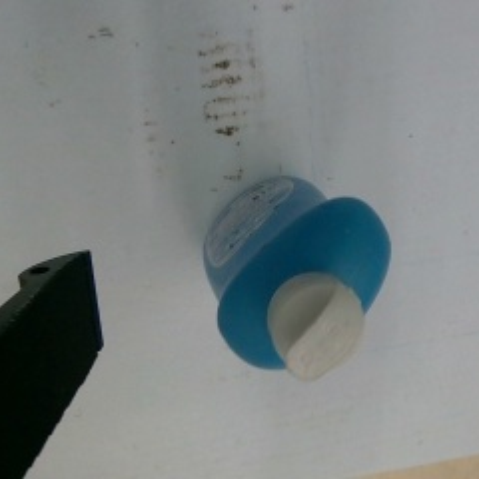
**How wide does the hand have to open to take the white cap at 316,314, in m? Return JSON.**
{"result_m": 0.032}

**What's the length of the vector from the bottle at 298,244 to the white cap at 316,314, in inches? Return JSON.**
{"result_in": 1.5}

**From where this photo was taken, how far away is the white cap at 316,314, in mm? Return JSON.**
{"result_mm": 137}

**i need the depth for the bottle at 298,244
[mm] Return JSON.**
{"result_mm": 167}

